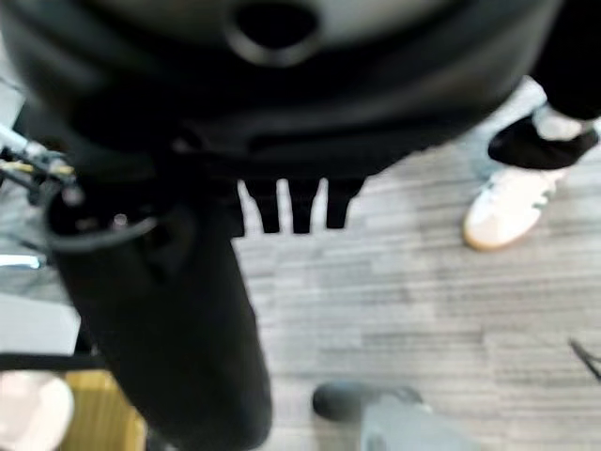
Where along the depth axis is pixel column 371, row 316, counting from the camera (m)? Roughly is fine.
Pixel column 371, row 316 sits about 0.55 metres away.
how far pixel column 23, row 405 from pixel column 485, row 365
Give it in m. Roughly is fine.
The distance is about 0.67 metres.
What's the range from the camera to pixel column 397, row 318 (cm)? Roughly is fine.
It's 54 centimetres away.
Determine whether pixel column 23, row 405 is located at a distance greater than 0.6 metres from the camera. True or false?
False
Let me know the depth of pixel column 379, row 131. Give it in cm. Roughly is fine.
About 5 centimetres.
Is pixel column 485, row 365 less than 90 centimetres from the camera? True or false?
True
